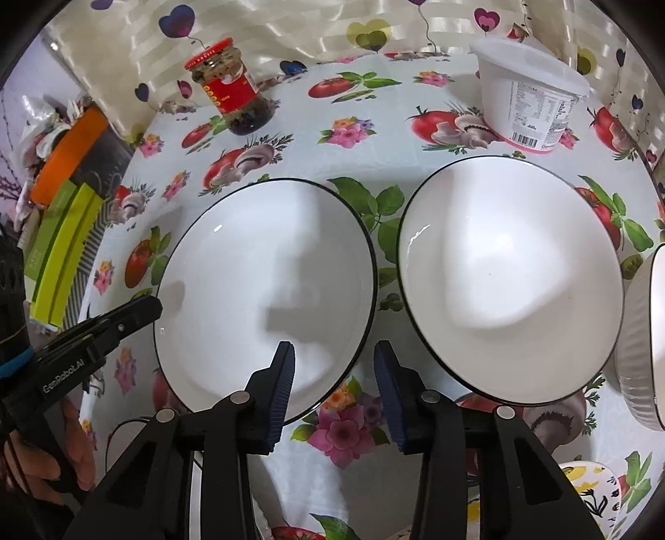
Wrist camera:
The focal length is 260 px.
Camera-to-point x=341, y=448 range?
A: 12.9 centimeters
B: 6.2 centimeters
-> A
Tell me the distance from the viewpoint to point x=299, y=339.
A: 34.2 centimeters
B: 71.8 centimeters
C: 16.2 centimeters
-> C
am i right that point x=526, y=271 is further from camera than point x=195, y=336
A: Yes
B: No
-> B
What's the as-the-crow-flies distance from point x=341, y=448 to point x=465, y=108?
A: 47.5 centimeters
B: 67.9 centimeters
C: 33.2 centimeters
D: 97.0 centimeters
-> C
